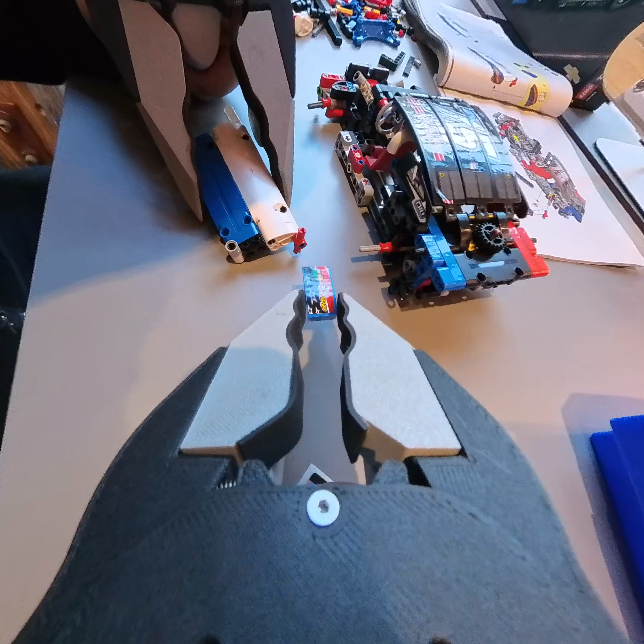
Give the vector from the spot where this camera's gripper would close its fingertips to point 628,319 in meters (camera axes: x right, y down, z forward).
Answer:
(0.292, 0.012, 0.104)

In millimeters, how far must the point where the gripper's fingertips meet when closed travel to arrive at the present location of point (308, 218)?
87

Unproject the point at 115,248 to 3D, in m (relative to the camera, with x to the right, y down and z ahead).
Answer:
(-0.125, -0.045, 0.163)

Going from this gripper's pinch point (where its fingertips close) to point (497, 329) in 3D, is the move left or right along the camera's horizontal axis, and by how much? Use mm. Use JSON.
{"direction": "right", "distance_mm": 138}

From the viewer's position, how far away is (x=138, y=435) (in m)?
0.066

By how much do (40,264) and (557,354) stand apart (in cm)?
35.6

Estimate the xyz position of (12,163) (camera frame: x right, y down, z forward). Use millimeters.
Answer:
(-971, -497, 849)

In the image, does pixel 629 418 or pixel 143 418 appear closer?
pixel 143 418

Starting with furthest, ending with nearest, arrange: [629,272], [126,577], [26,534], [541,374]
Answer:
1. [629,272]
2. [541,374]
3. [26,534]
4. [126,577]

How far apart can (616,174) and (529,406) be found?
0.406 metres

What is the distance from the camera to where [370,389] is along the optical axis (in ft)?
0.261

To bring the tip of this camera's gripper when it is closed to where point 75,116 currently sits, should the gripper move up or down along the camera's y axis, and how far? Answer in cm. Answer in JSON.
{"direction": "up", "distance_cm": 13.3}

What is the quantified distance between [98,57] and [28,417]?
25.5 centimetres

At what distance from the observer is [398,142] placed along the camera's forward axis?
0.179 m

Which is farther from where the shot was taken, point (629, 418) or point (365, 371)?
point (629, 418)

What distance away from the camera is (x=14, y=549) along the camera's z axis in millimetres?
106

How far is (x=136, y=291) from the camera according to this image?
15.6cm

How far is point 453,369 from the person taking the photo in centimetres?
18.9

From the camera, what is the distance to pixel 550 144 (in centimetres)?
34.6

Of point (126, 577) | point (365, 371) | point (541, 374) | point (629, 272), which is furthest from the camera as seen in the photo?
point (629, 272)

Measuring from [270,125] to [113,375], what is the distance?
0.556 feet

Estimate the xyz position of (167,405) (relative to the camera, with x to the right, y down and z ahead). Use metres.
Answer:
(-0.042, 0.023, 0.073)

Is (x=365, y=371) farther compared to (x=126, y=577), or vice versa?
(x=365, y=371)

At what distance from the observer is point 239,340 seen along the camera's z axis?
9.9 centimetres

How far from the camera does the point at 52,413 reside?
4.94 inches

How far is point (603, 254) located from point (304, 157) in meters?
0.321

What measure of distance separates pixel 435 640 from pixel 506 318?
0.232 metres
